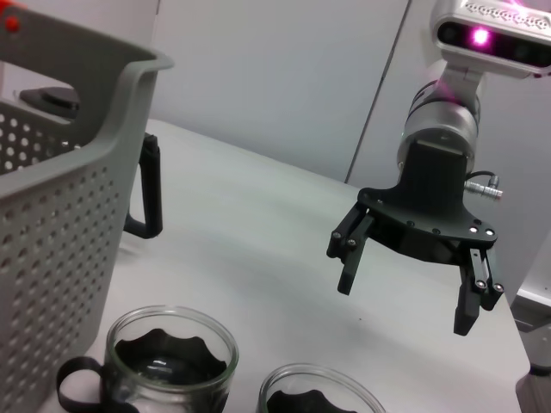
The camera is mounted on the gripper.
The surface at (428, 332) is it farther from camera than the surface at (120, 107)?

Yep

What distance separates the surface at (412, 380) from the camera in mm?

415

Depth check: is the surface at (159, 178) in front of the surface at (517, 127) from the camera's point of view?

Yep

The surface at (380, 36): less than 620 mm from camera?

Nope

